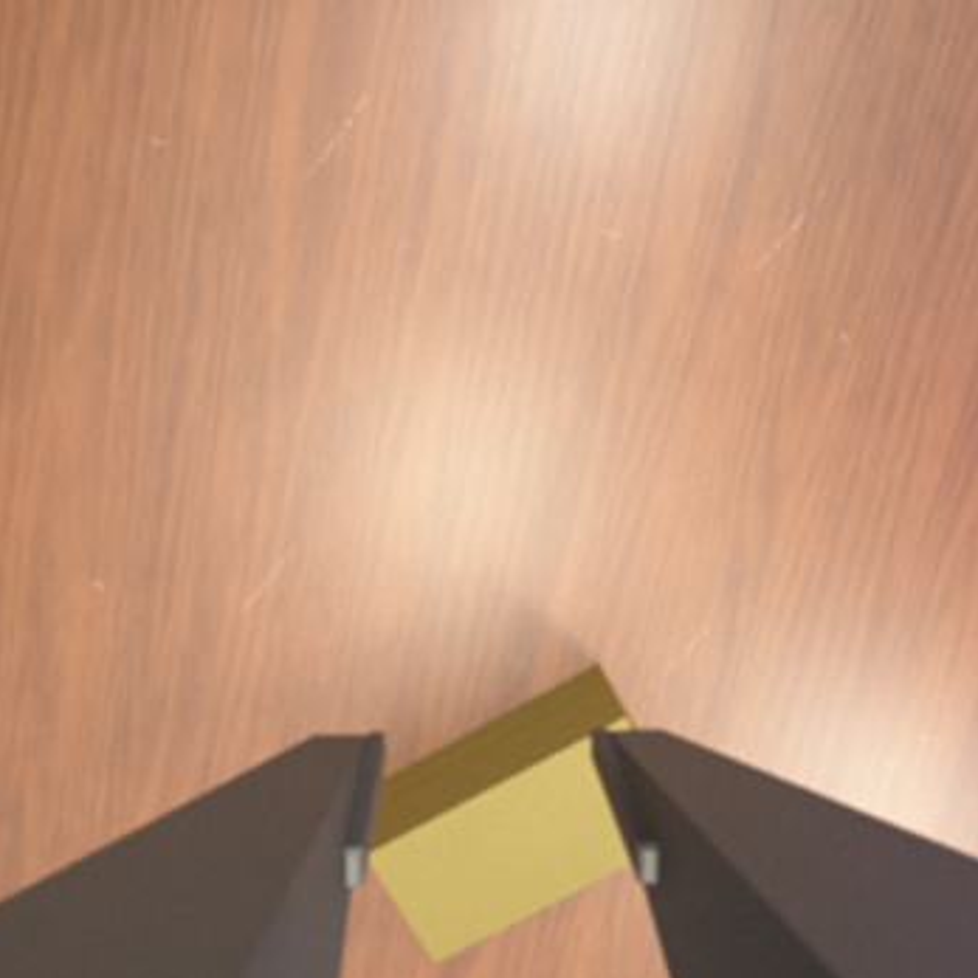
Required end-effector translation to the block? (in inches) Reply in plain English.
Answer: It's 0.5 inches right, 4.3 inches down and 8.0 inches forward.
how far point (204, 528) from gripper fingers
(in inches) Reply in plain English.
Answer: I'd put it at 10.9 inches.
Under 30 inches from my fingertips to point (807, 167)? Reply YES or NO.
Answer: YES
How should the jaws travel relative to themselves to get to point (370, 939)? (in inches) Reply in plain English.
Answer: Move 1.6 inches left, 7.7 inches down and 10.4 inches forward.
